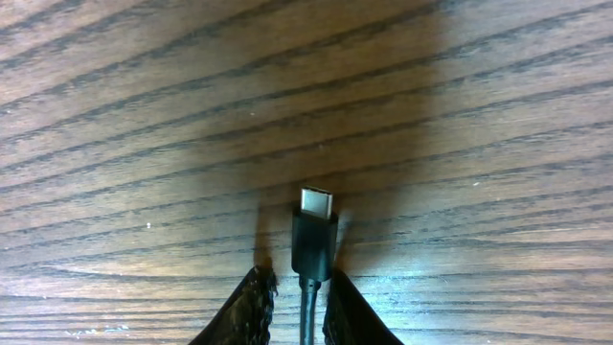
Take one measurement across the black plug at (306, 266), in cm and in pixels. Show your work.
Real size ~ 1.1 cm
Opposite edges: (292, 265), (331, 268)
Size in the image = sqrt((331 - 292)**2 + (268 - 265)**2) = 39 px
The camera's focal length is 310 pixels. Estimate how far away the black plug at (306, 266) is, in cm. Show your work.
Distance = focal length * real size / size in the image = 310 * 1.1 / 39 = 8.7 cm
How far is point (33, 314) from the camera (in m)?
0.120
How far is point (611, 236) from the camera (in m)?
0.079
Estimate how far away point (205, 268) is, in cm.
10.0
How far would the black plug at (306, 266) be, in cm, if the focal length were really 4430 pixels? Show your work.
Distance = focal length * real size / size in the image = 4430 * 1.1 / 39 = 124.9 cm
